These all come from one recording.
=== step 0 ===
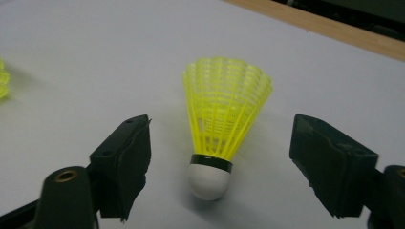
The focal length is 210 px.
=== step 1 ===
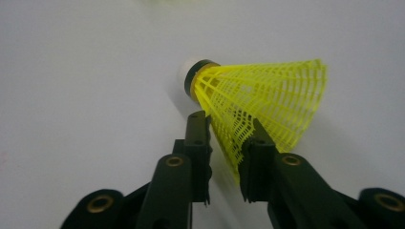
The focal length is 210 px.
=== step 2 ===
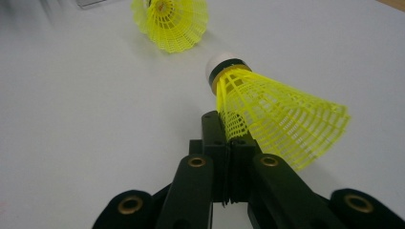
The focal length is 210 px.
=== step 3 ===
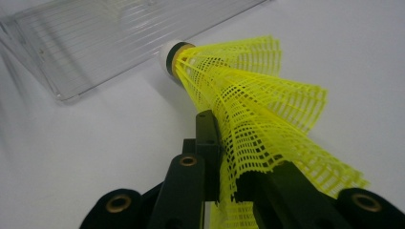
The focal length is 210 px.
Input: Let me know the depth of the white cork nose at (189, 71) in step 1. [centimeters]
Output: 11.2 cm
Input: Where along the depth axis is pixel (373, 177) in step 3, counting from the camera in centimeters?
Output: 12.2 cm
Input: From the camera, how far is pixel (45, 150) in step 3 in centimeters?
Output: 13.1 cm
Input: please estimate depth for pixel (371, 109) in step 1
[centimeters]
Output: 13.2 cm
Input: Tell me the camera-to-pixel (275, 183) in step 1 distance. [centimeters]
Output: 6.9 cm
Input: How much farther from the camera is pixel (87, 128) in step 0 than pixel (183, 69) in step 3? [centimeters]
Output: 3.1 cm
